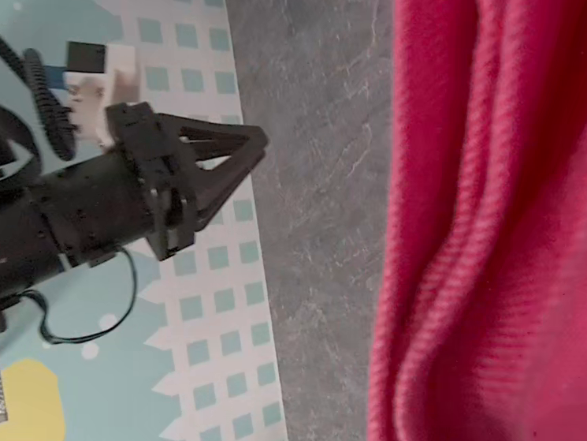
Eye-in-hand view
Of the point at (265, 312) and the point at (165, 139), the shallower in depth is the point at (165, 139).
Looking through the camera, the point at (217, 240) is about 31 in away.
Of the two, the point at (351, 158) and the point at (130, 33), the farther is the point at (130, 33).
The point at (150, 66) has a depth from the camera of 32 in.
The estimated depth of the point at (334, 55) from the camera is 23 in.
